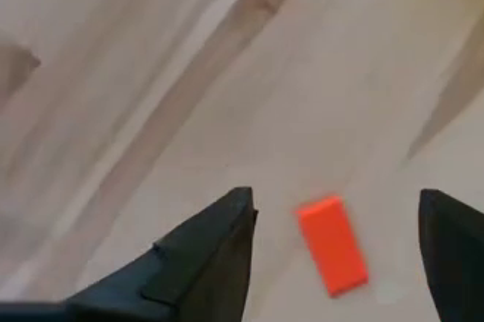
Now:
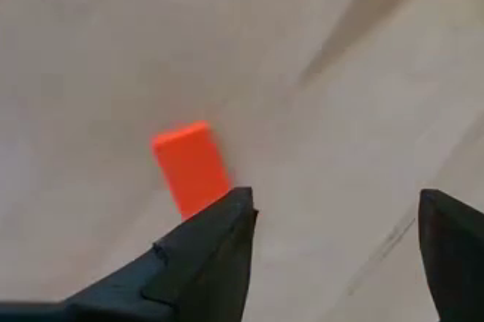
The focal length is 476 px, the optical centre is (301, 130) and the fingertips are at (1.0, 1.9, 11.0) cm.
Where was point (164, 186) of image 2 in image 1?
[305, 247]
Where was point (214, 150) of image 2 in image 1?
[345, 218]
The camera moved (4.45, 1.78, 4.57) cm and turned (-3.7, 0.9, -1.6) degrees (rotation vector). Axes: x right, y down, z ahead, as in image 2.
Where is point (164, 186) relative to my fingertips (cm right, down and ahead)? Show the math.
In image 1: (305, 247)
Lens distortion: small
Without the rotation = (305, 247) rotated by (3.7, -0.9, 1.6) degrees = (295, 215)
Disparity in x = 295 - 164 = 131 px
Pixels from centre = 295 - 301 = -6 px
Depth = (focal length * move right - pixels from centre * move ahead) / disparity = (476 * 4.45 - (-6) * 4.57) / 131 = (2118.2 - (-27.42)) / 131 = 2145.62 / 131 = 16.4 cm
Right of the camera = (x - centre x) * depth / focal length = (164 - 301) * 16.4 / 476 = -4.7 cm
Down from the camera = (y - centre y) * depth / focal length = (186 - 130) * 16.4 / 476 = 1.9 cm
Offset = (right, down, depth) - fingertips = (-4.7, 1.9, 16.4) - (1.0, 1.9, 11.0) = (-5.7, 0.0, 5.4) cm
Would the fingertips close on that exact spot? no
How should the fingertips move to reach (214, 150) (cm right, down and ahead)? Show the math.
In image 1: (345, 218)
Lens distortion: small
Without the rotation = (345, 218) rotated by (3.7, -0.9, 1.6) degrees = (335, 188)
Disparity in x = 335 - 214 = 121 px
Pixels from centre = 335 - 301 = 34 px
Depth = (focal length * move right - pixels from centre * move ahead) / disparity = (476 * 4.45 - 34 * 4.57) / 121 = (2118.2 - 155.38) / 121 = 1962.82 / 121 = 16.2 cm
Right of the camera = (x - centre x) * depth / focal length = (214 - 301) * 16.2 / 476 = -3.0 cm
Down from the camera = (y - centre y) * depth / focal length = (150 - 130) * 16.2 / 476 = 0.7 cm
Offset = (right, down, depth) - fingertips = (-3.0, 0.7, 16.2) - (1.0, 1.9, 11.0) = (-4.0, -1.2, 5.2) cm
Would the fingertips close on that exact spot? no
